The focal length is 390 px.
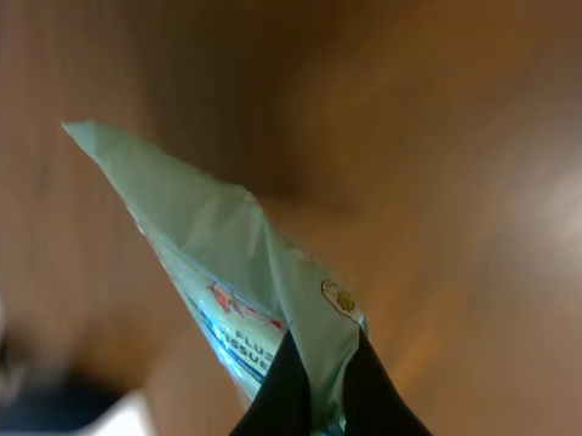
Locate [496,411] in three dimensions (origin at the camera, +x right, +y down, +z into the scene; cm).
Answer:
(11.1, 10.5, 20.4)

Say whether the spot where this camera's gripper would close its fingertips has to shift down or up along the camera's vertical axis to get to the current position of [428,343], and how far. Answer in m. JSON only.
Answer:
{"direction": "down", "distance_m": 0.031}

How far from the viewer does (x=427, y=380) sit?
0.700 ft

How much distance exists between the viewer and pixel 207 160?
0.201m

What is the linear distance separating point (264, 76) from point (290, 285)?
4.46 inches

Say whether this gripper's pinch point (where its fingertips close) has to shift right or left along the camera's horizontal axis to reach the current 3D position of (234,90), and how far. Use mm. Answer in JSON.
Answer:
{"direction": "left", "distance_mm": 31}

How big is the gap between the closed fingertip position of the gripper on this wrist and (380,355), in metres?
0.137

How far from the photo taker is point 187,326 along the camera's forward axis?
0.271 metres

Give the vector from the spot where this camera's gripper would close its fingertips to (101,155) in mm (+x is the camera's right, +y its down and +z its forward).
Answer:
(-59, -52, 18)

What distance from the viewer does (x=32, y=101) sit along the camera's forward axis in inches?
9.02

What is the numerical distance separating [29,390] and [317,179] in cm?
35.8

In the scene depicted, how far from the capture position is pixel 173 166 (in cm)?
11.1

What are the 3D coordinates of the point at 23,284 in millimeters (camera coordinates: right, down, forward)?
(-211, 52, 324)

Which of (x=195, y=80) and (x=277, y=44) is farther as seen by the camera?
(x=195, y=80)

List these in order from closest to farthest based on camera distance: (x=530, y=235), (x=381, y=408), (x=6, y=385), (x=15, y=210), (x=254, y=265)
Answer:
(x=381, y=408), (x=254, y=265), (x=530, y=235), (x=15, y=210), (x=6, y=385)

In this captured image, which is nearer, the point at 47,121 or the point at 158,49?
the point at 158,49

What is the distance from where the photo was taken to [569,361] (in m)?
0.175

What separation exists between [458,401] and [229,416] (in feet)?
0.569

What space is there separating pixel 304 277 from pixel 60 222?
0.240 meters

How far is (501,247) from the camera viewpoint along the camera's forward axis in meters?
0.163

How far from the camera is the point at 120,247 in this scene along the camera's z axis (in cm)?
25.9

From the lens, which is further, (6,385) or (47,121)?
(6,385)

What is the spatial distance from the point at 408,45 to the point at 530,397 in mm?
183

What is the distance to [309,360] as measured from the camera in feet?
0.239

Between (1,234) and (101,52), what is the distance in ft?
0.609

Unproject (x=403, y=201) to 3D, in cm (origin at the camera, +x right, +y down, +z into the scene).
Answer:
(5.0, -0.7, 17.1)

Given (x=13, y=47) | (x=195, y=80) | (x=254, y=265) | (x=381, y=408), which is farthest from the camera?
(x=13, y=47)
